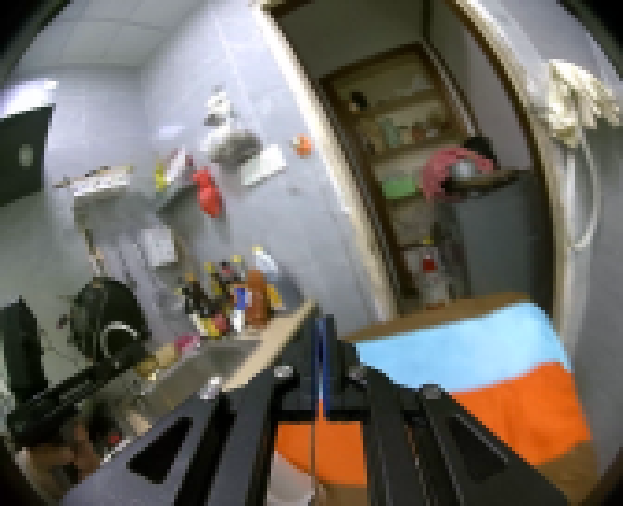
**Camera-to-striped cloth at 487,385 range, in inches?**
9.7

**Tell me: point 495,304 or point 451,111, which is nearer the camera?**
point 495,304

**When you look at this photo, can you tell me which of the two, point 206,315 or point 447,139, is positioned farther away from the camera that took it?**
point 447,139

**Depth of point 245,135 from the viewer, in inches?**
26.2

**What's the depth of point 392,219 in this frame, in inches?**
75.1

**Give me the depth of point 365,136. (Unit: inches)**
67.3

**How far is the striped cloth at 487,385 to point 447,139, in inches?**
75.9

